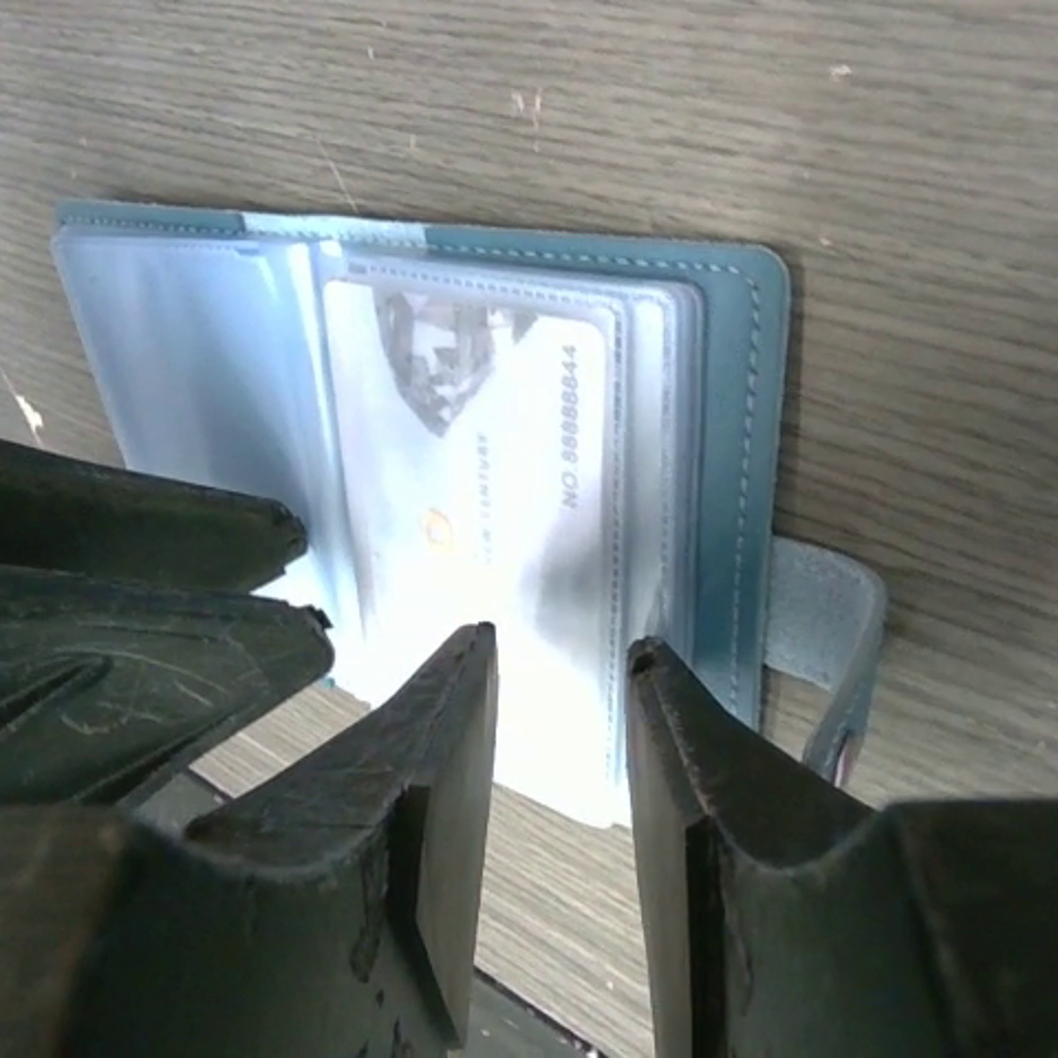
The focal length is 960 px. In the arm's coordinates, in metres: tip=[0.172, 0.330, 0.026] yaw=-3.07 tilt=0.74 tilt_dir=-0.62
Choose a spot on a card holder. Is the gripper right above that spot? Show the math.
Card holder: pixel (325, 351)
Where the gripper would land: (582, 638)
Gap right in the picture: about -0.053 m
Gap up in the picture: about 0.040 m
Picture right, in the arm's axes = (cos(yaw), sin(yaw)) = (cos(-3.07), sin(-3.07)) = (-0.997, -0.072)
Picture up, in the arm's axes = (-sin(yaw), cos(yaw)) = (0.072, -0.997)
Move = gap right * picture right + gap up * picture up = -0.053 * (-0.997, -0.072) + 0.040 * (0.072, -0.997) = (0.056, -0.036) m
Target = tip + move = (0.172, 0.330) + (0.056, -0.036) = (0.228, 0.294) m
Distance to move = sqrt(0.056^2 + (-0.036)^2) = 0.067 m
Lined up (within 0.02 m)? 0.067 >= 0.02, so no
